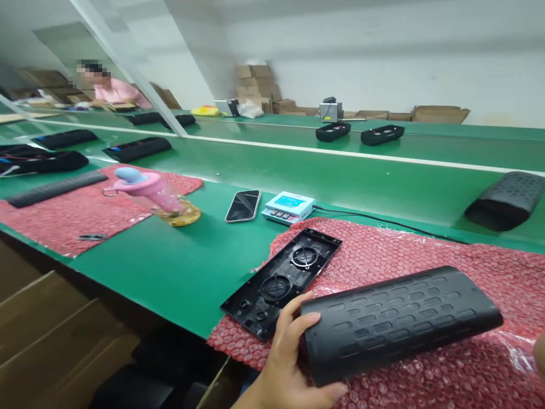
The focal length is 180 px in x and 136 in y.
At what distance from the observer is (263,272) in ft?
1.148

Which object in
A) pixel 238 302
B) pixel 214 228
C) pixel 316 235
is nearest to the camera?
pixel 238 302

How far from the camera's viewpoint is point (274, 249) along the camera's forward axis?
0.395 metres

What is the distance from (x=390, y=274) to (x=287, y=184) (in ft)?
1.505

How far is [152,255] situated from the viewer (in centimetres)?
50.3

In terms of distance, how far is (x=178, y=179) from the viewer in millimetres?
788

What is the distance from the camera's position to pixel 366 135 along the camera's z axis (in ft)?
2.576

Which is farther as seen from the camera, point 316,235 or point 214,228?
point 214,228

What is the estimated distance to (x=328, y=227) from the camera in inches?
15.79

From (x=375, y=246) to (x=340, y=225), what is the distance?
96mm

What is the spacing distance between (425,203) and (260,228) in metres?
0.493

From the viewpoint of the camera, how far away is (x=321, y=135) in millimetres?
884

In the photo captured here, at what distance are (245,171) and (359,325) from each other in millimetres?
717

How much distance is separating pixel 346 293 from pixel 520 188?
478 mm

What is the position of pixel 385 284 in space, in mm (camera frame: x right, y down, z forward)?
(143, 139, 200)

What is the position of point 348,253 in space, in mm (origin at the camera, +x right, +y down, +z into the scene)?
(150, 133, 337)

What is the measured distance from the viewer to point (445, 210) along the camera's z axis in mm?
389

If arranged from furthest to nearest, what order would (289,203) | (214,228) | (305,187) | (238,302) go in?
(305,187) > (214,228) > (289,203) > (238,302)

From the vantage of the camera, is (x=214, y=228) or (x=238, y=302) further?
(x=214, y=228)

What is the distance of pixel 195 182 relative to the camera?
722mm

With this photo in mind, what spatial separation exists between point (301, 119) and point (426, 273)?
1.618m

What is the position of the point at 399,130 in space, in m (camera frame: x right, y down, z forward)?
(0.619, -0.498, 0.748)
